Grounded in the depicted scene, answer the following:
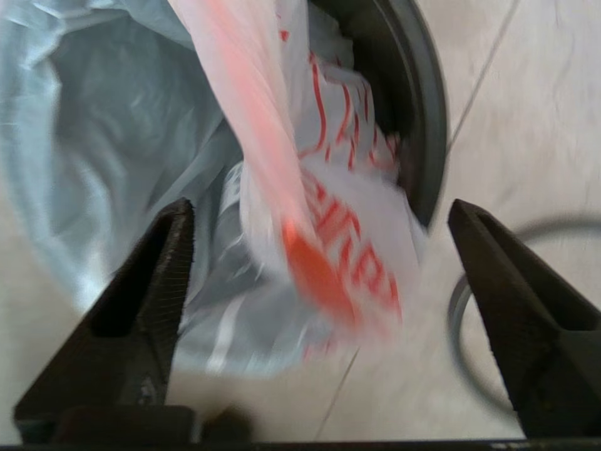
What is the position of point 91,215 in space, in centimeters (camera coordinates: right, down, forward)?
(-13.9, -0.7, 26.2)

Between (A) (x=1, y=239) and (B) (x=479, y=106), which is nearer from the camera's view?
(B) (x=479, y=106)

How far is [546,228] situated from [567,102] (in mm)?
125

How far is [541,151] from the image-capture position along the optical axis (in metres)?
0.394

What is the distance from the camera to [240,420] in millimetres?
586

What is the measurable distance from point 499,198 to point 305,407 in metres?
0.371

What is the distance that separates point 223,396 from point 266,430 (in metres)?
0.079

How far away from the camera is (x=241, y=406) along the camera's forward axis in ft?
1.911

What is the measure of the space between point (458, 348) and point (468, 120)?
262 millimetres

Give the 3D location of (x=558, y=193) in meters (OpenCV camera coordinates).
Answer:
(0.257, -0.032, 0.402)

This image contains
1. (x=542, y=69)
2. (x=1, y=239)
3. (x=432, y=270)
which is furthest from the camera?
(x=1, y=239)

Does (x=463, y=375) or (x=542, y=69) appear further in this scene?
(x=463, y=375)

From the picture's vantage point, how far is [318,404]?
0.549m

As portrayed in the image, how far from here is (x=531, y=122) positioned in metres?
0.389

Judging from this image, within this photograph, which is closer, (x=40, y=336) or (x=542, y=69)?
(x=542, y=69)

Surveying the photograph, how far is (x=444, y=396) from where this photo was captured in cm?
49.9

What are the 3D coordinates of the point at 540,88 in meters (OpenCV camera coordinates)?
(0.225, -0.130, 0.378)

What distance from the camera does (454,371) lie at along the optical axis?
1.597 feet

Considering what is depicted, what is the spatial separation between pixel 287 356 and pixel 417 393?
361mm

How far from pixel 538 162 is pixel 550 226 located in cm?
6.8

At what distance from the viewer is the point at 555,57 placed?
36.7 cm

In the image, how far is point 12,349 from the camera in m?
0.673

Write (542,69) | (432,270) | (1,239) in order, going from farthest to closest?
(1,239) → (432,270) → (542,69)
